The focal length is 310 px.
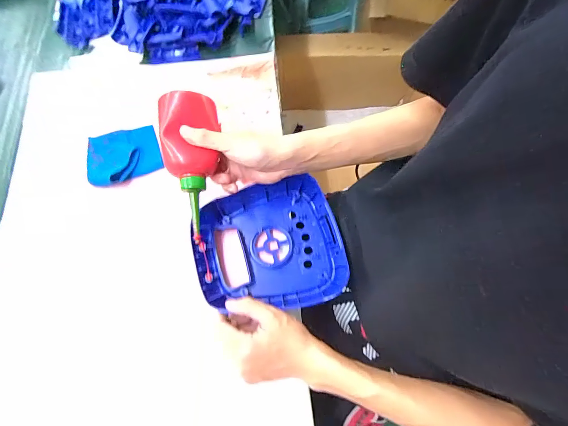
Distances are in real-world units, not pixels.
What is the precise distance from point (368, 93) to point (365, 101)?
1.84 inches

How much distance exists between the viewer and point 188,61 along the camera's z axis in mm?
528

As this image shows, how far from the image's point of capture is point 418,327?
0.379 m

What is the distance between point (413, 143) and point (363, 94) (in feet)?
3.280

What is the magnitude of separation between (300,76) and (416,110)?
0.905m

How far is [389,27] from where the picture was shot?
116.1 cm

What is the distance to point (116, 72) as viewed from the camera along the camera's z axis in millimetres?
537

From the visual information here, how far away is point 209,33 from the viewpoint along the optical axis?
1.677 ft

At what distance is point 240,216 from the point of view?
43.1 cm

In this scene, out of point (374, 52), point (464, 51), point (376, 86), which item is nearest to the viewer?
point (464, 51)

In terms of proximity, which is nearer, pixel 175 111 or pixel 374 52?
pixel 175 111

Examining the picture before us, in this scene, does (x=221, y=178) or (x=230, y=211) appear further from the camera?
(x=230, y=211)

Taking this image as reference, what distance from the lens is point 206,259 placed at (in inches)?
15.45

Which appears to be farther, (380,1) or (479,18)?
(380,1)

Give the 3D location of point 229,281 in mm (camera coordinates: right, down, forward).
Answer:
(-73, 92, 418)

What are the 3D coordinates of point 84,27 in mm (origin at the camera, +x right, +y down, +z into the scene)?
(-346, -321, 542)

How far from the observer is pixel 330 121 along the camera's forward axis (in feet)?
4.500

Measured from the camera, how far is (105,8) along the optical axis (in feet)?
1.758

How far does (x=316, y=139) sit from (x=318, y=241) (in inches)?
5.27

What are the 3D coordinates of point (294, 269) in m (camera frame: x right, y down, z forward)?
(0.014, 0.074, 0.408)

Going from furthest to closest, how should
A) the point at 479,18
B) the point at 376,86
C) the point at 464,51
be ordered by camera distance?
the point at 376,86 > the point at 464,51 > the point at 479,18

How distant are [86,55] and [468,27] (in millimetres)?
574

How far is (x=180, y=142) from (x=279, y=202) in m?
0.158
